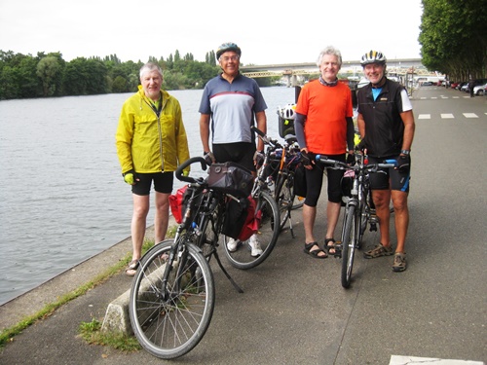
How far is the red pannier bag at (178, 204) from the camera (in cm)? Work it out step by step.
Opposite edges: (184, 185), (178, 223)
Physical span ≈ 33.1 cm
Span in pixels = √((184 - 178)² + (223 - 185)²) = 38 px
Focal length ≈ 550 px
Distance = focal length × physical span / span in pixels = 550 × 33.1 / 38 = 479.1 cm
